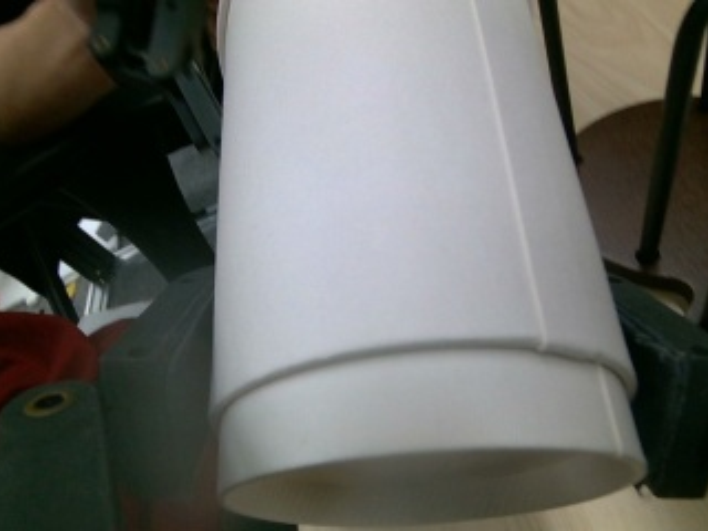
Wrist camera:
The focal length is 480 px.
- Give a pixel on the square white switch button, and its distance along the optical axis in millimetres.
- Not in this picture
